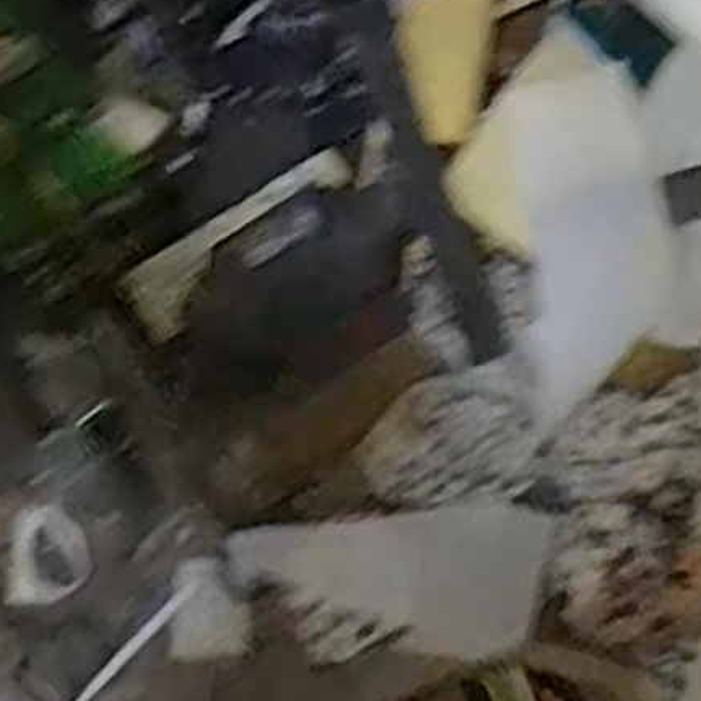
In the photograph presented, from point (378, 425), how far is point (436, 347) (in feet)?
0.41

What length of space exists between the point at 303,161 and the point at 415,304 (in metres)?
0.24

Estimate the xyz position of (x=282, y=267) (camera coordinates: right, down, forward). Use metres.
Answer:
(-0.079, -0.099, 1.429)

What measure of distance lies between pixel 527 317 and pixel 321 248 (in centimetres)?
27.0

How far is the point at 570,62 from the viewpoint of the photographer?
54.99 inches

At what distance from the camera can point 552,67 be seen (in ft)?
4.64

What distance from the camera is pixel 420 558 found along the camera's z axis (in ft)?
4.70

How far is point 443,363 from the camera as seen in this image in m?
1.51

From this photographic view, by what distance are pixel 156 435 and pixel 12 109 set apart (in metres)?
0.44

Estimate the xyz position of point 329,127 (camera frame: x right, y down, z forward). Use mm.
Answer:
(-25, -298, 1594)

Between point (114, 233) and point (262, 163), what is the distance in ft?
0.70

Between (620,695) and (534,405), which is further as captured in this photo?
(534,405)

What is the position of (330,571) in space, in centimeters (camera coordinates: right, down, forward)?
(-2.2, 27.3, 146.1)

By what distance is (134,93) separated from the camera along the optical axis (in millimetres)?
1509

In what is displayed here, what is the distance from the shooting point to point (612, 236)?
1419 millimetres

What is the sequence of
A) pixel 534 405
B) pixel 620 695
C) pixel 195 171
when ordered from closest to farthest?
pixel 620 695 < pixel 534 405 < pixel 195 171

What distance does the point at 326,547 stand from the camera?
148.0 cm

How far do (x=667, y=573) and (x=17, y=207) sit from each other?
2.974 ft

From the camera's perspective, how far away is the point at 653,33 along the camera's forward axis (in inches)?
53.22

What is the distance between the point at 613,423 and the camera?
1.41 m

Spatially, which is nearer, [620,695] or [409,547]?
[620,695]

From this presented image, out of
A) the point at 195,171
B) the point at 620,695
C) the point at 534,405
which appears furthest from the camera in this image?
the point at 195,171
